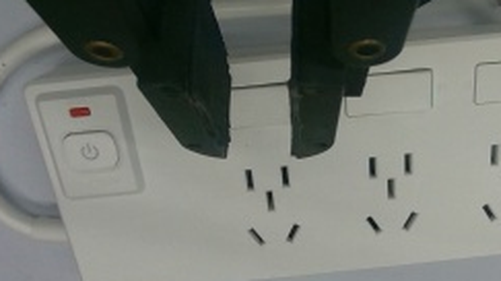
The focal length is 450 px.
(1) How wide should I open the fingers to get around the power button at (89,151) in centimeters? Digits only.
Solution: 1.8
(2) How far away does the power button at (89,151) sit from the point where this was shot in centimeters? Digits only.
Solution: 15.2
